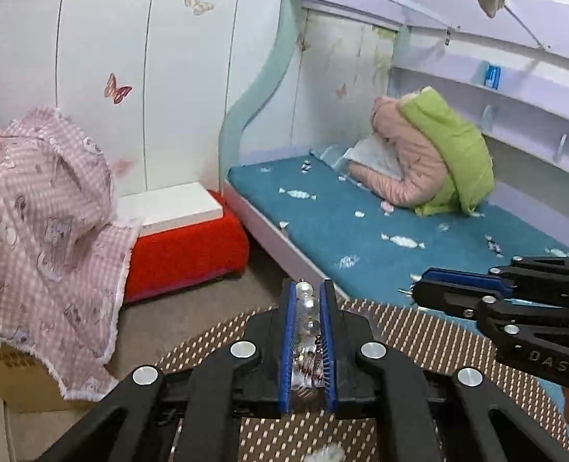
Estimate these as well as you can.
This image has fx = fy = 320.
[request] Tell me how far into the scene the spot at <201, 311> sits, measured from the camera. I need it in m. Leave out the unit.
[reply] 1.327
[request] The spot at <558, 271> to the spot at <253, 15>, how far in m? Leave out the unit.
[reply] 1.522
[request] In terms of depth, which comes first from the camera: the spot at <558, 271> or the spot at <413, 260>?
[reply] spot at <558, 271>
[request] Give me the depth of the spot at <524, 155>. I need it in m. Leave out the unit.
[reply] 1.270
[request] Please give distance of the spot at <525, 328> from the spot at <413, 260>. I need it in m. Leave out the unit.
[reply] 0.998
